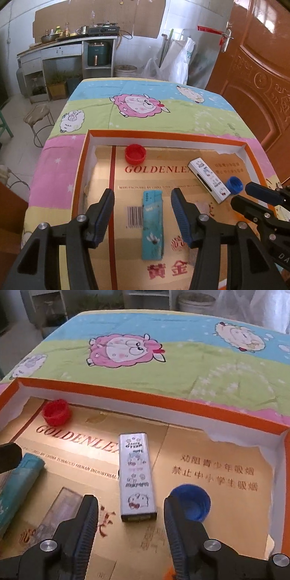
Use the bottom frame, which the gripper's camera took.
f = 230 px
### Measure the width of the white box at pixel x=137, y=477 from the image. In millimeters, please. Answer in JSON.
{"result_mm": 24}

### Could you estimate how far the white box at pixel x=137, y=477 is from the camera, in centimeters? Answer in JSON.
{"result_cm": 17.0}

